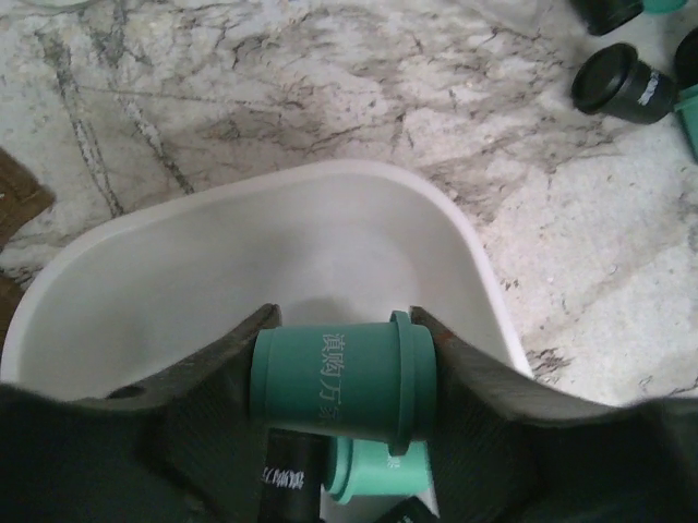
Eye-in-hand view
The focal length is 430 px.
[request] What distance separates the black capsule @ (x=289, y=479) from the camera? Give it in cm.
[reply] It's roughly 16.3cm from the lens.
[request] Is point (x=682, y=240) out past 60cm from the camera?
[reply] No
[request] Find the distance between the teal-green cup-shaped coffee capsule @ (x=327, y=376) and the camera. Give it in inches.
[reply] I'd say 4.1in.
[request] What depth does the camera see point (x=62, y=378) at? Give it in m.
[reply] It's roughly 0.146m from the lens.
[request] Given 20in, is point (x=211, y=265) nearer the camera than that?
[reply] Yes
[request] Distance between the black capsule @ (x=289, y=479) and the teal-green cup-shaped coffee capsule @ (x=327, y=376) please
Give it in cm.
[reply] roughly 8.3cm
